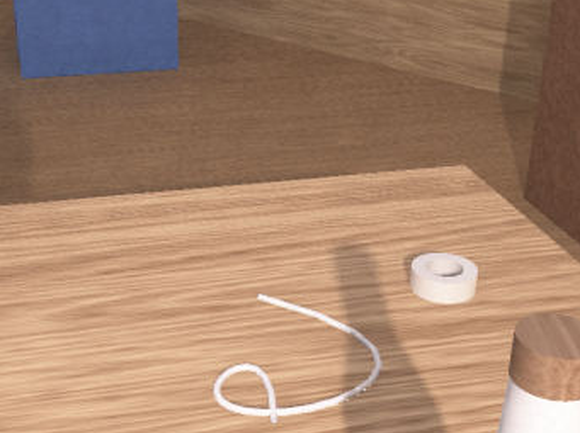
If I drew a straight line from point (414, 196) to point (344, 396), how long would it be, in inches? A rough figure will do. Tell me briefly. Close to 15 in.
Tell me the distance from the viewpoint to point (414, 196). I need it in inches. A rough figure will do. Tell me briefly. 40 in, roughly.
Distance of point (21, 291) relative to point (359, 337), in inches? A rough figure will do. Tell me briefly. Just about 11 in.
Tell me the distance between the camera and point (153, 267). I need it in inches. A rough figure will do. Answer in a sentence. Its depth is about 34 in.
